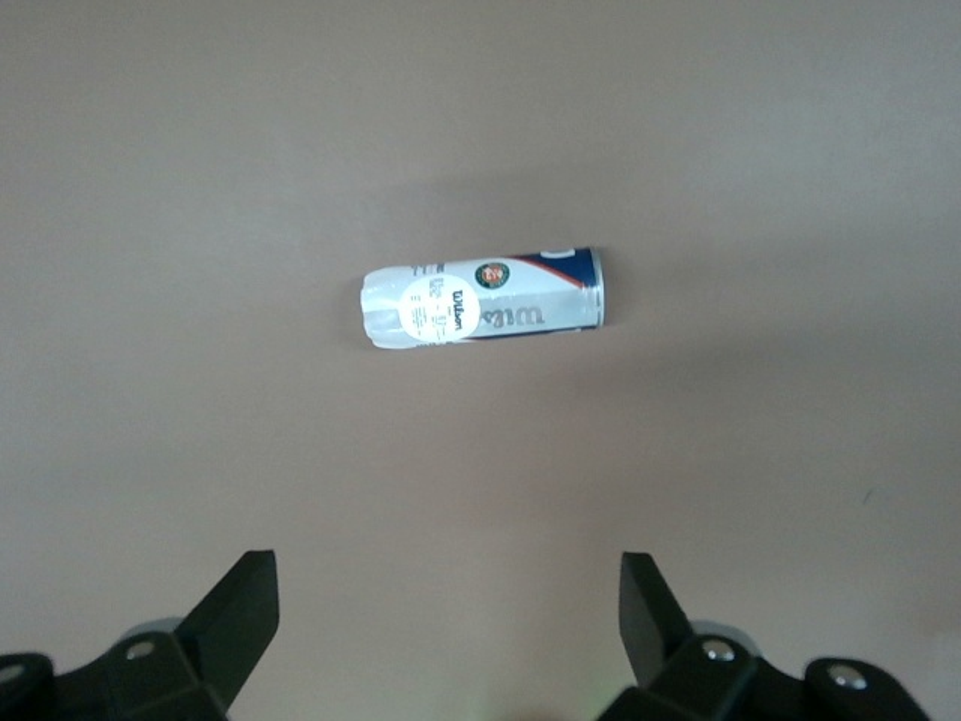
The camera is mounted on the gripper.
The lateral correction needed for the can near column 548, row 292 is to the right.
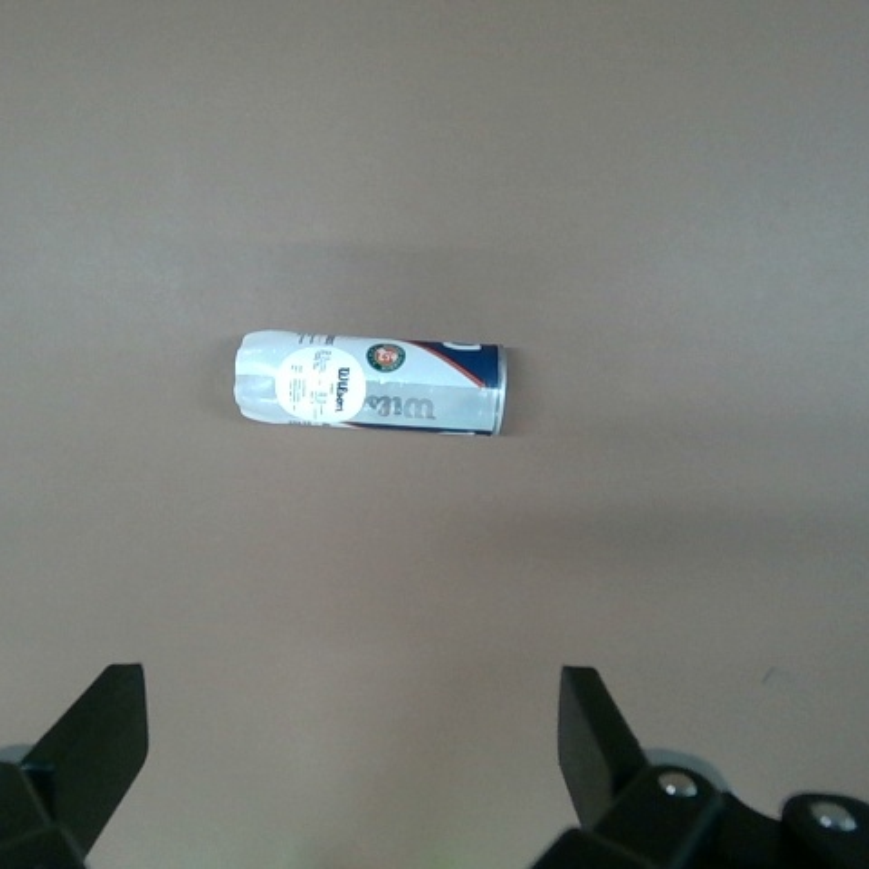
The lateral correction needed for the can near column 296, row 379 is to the left.
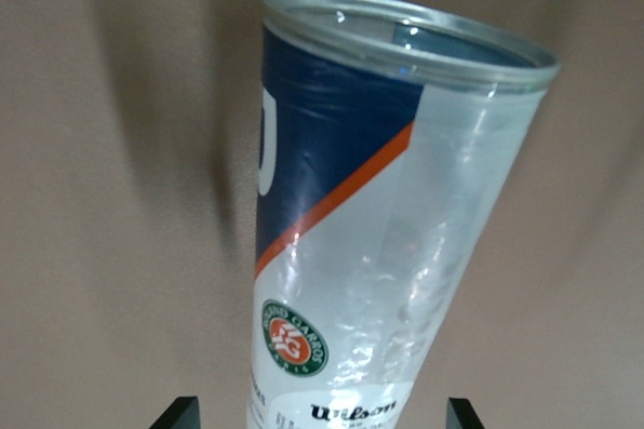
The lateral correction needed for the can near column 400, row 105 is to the right.
